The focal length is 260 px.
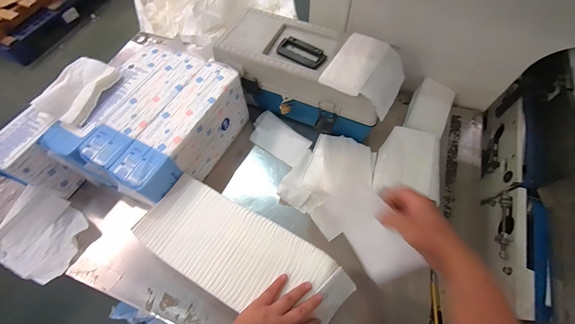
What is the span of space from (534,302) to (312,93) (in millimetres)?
578

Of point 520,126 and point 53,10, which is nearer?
point 520,126

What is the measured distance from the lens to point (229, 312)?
49.3 cm

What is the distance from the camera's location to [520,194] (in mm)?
573

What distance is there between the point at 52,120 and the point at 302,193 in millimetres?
543

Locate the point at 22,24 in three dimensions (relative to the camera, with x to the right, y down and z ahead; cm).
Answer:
(-200.2, -103.8, 195.1)

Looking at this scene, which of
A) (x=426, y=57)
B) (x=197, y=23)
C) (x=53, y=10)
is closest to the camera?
(x=426, y=57)

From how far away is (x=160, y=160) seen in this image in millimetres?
483

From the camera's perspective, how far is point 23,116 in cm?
53.7

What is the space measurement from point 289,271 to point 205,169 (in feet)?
1.020

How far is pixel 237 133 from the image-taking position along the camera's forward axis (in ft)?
2.265

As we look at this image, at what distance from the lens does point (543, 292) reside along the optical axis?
483mm

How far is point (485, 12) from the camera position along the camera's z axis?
53.9 centimetres

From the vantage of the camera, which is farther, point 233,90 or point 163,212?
point 233,90

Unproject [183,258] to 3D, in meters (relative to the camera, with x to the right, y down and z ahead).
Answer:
(-0.189, 0.174, 0.468)

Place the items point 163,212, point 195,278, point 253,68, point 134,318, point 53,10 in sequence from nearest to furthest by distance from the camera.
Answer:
1. point 195,278
2. point 163,212
3. point 253,68
4. point 134,318
5. point 53,10

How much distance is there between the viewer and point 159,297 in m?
0.512

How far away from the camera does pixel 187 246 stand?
47.7 centimetres

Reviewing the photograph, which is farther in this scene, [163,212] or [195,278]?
[163,212]

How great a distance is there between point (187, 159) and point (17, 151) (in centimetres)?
31.5

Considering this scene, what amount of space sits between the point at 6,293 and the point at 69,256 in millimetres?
1351

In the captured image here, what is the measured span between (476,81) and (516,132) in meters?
0.168

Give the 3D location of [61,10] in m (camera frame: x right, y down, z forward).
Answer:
(-1.795, -1.198, 2.048)
